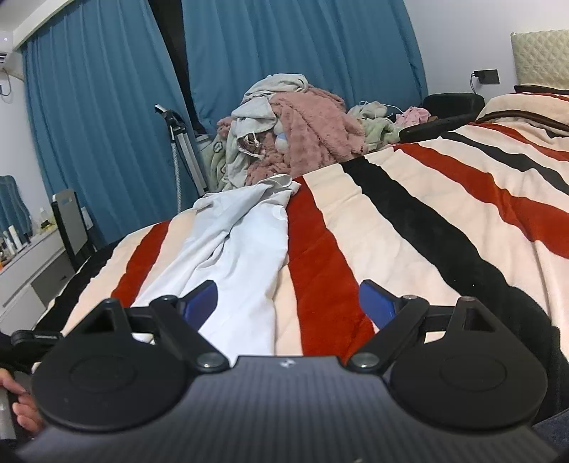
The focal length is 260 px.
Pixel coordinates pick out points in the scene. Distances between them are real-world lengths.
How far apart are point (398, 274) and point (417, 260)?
0.041 meters

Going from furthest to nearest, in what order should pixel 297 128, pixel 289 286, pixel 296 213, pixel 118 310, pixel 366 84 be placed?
1. pixel 366 84
2. pixel 297 128
3. pixel 296 213
4. pixel 289 286
5. pixel 118 310

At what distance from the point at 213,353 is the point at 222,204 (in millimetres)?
619

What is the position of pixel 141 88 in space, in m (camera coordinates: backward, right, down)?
(-1.443, -1.020, -0.915)

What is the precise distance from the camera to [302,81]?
49.77 inches

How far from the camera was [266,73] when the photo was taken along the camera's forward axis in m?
1.521

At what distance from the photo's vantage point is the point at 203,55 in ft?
4.475

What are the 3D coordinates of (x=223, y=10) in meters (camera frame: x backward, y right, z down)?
(-1.311, -0.440, -1.411)

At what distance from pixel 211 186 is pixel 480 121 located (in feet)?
4.915

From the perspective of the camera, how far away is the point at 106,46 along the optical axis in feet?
4.027

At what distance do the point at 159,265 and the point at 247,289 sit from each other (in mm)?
262

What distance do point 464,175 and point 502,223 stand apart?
0.674 feet

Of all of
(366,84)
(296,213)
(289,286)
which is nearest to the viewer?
(289,286)

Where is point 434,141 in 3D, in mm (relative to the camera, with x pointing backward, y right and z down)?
(-741, 472, -262)

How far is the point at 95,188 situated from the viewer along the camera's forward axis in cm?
153.4

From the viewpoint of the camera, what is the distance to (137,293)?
42.7 centimetres

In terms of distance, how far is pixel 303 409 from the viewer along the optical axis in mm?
44

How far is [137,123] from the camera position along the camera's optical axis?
4.990 feet

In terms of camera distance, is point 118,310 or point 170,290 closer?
point 118,310

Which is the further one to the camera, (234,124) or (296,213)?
(234,124)

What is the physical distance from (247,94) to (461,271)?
139.6 cm

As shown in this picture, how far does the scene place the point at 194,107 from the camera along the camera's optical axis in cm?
149.0

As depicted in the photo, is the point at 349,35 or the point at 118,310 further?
the point at 349,35
